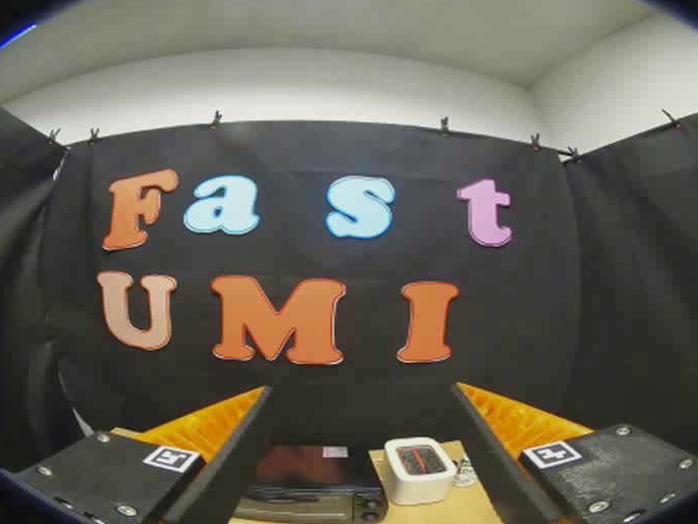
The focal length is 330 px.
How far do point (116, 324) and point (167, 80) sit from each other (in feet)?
4.55

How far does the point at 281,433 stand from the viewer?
2.575 ft

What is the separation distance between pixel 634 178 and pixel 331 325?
111.1 centimetres

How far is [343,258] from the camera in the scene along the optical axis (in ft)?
2.89

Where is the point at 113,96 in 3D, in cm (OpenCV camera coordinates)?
(-127.5, -103.5, 122.7)

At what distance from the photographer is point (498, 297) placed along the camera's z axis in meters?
0.90

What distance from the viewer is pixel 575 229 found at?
0.98 m

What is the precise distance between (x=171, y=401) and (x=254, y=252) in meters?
0.56

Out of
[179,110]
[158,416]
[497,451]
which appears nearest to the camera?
[497,451]

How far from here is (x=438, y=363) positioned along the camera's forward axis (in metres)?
0.85

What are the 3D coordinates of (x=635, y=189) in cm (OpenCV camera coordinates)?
(92.6, -29.0, 76.3)

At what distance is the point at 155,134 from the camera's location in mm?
931

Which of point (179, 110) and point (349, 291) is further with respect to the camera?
point (179, 110)

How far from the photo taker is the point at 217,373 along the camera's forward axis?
0.81 meters

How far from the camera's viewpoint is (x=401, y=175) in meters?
0.94

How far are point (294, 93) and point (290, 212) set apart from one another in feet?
2.84

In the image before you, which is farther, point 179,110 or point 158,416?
point 179,110

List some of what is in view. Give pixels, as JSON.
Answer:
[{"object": "small white rectangular toaster", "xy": [421, 470]}]
